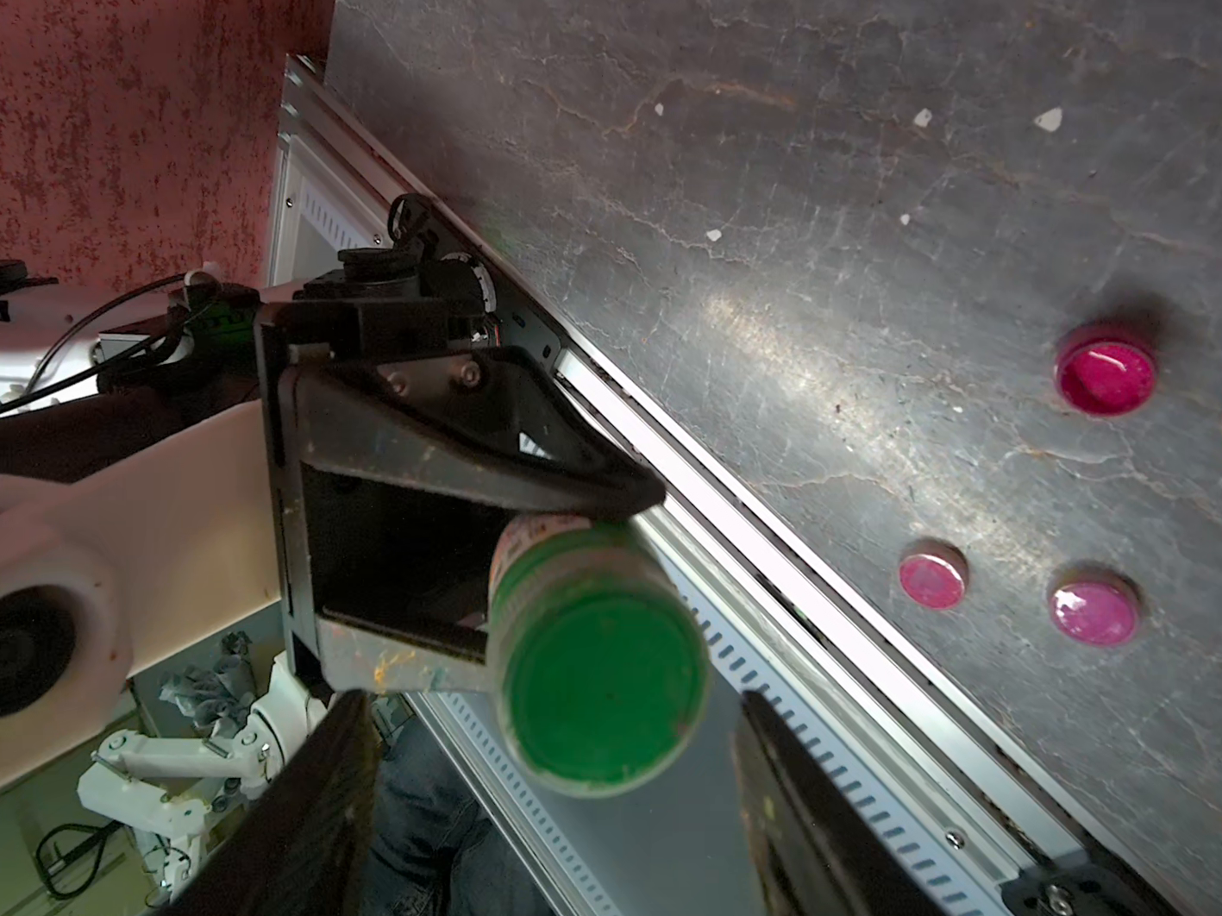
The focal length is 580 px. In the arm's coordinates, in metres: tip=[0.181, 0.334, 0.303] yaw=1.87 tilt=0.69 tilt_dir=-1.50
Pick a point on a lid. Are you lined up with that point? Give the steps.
Lid: at (932, 579)
Going straight down, the gripper lands at: (560, 731)
Gap right in the image ≈ 0.033 m
Gap up in the image ≈ -0.110 m (as if seen from straight overhead; perspective puts the point's pixel above the landing spot)
Image right, in the arm's axes = (cos(yaw), sin(yaw)) = (cos(1.87), sin(1.87)) = (-0.295, 0.956)
Image up, in the arm's axes = (-sin(yaw), cos(yaw)) = (-0.956, -0.295)
Move = gap right · image right + gap up · image up = 0.033 · (-0.295, 0.956) + (-0.110) · (-0.956, -0.295) = (0.095, 0.064) m
Goal = tip + move = (0.181, 0.334) + (0.095, 0.064) = (0.276, 0.398) m
Length of the move = √(0.095² + 0.064²) = 0.115 m
Lined up (within 0.02 m)? 0.115 ≥ 0.02, so no
